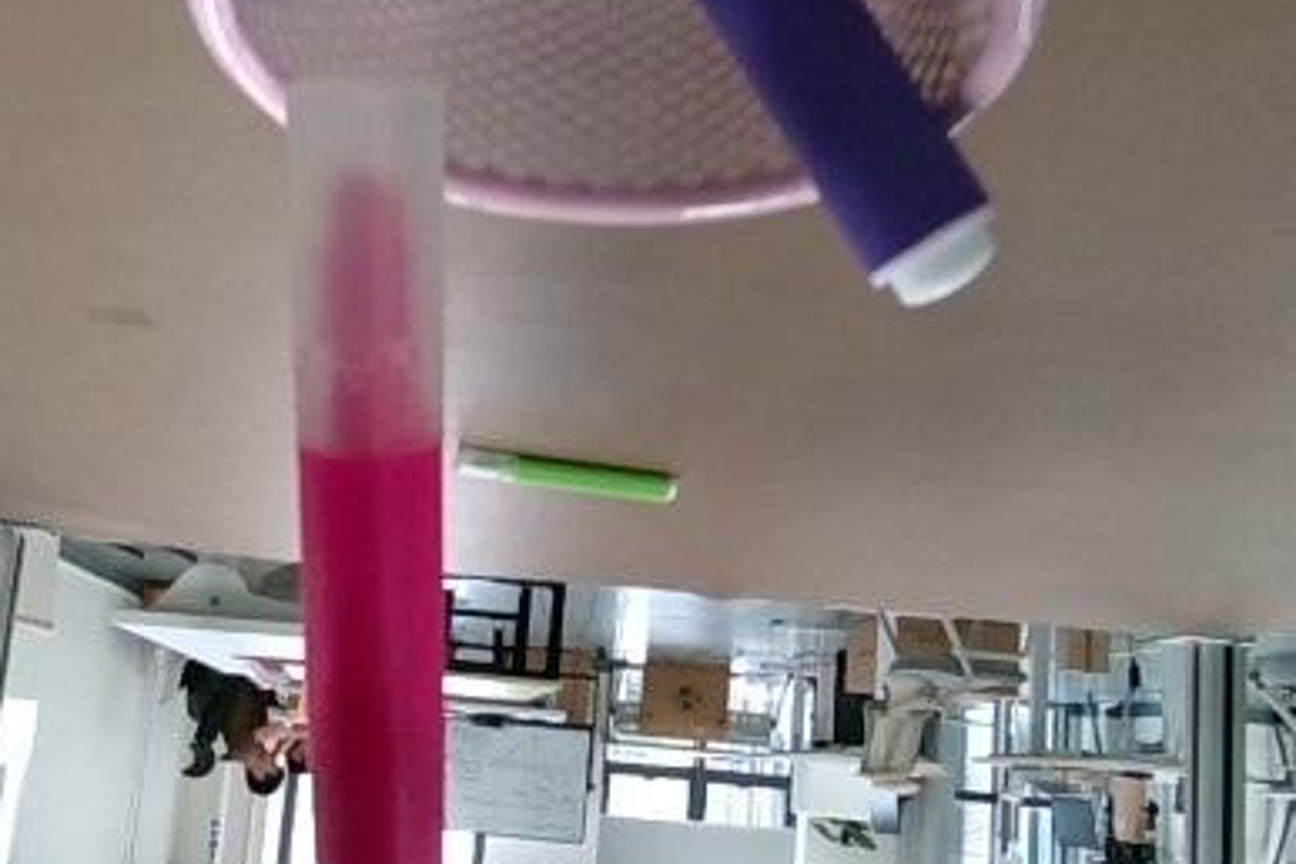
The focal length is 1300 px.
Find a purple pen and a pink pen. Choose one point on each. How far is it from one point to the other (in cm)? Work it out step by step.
Purple pen: at (781, 25), depth ≈ 13.6 cm
Pink pen: at (370, 574), depth ≈ 12.9 cm
Difference across the image ≈ 7.2 cm
Depth difference = 13.6 - 12.9 = 0.7 cm
Distance = sqrt(difference across the image^2 + depth difference^2) = sqrt(7.2^2 + 0.7^2) = 7.2 cm
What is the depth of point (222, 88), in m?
0.348
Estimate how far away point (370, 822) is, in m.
0.136
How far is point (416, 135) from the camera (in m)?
0.117
